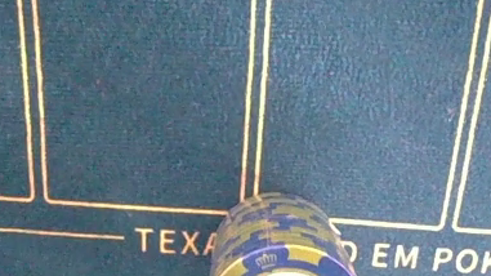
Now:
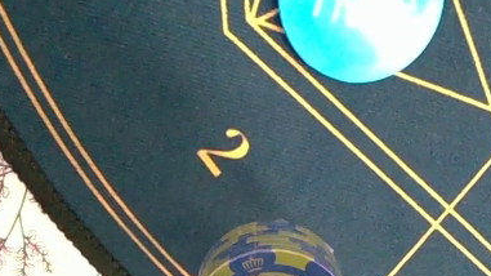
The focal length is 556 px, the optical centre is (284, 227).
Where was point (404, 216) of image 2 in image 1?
out of view
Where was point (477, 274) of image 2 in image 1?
out of view
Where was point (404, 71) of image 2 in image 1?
out of view
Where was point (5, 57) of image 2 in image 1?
out of view
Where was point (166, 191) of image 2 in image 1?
out of view
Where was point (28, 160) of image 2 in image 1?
out of view
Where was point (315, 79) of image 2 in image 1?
out of view
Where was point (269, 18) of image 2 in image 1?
out of view
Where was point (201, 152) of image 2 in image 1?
out of view
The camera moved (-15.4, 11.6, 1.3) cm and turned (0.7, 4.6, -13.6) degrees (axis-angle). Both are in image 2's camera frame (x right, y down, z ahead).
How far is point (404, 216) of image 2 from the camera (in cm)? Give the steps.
In image 1: out of view, so can't triangulate
Estimated depth ~ 19.6 cm
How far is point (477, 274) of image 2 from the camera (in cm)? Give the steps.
In image 1: out of view, so can't triangulate
Estimated depth ~ 20.5 cm
